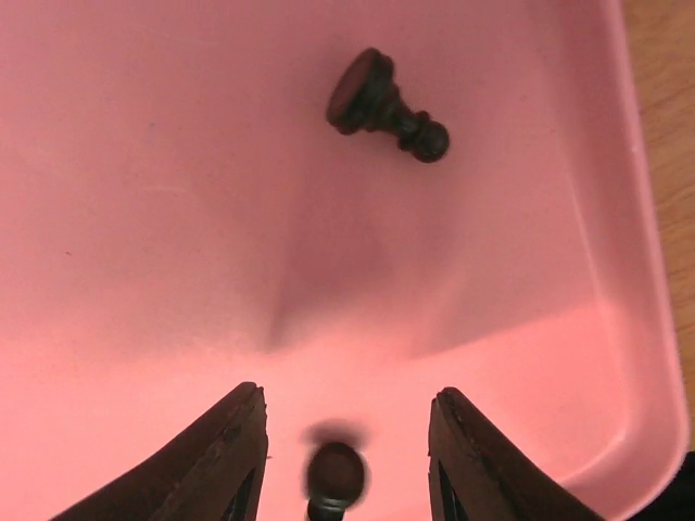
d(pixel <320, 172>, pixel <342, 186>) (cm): 0.6
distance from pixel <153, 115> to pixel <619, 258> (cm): 10.7
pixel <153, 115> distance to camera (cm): 8.6
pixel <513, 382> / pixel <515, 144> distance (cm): 6.4
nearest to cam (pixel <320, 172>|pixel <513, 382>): pixel <320, 172>
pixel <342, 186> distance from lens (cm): 9.3
